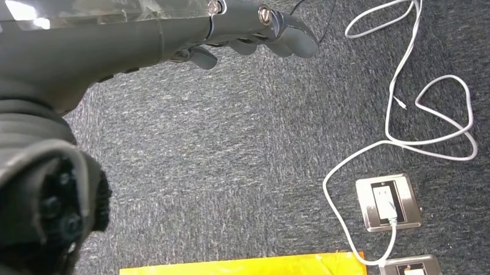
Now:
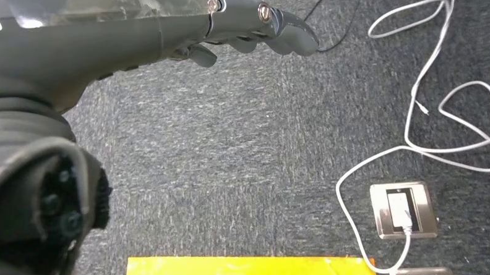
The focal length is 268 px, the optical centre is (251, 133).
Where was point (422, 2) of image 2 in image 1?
[394, 2]
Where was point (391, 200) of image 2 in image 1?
[376, 193]
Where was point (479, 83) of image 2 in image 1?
[451, 77]
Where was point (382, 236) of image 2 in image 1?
[369, 229]
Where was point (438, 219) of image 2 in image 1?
[421, 209]
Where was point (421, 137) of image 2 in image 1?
[401, 131]
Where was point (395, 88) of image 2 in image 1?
[374, 85]
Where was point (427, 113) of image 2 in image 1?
[405, 107]
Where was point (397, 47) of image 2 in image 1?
[373, 46]
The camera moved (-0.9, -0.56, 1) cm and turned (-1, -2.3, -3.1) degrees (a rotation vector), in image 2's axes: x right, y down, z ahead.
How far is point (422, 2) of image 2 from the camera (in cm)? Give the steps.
Match in image 1: (394, 2)
Lens distortion: small
Corrected for the turn = (394, 2) rotated by (1, 2.3, 3.1) degrees = (417, 2)
Disparity in x = 417 - 422 = -5 px, too small to triangulate
Depth ≈ 73.4 cm
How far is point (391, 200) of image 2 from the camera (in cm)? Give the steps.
Match in image 1: (376, 193)
Lens distortion: small
Corrected for the turn = (376, 193) rotated by (1, 2.3, 3.1) degrees = (385, 196)
Disparity in x = 385 - 391 = -6 px, too small to triangulate
Depth ≈ 62.1 cm
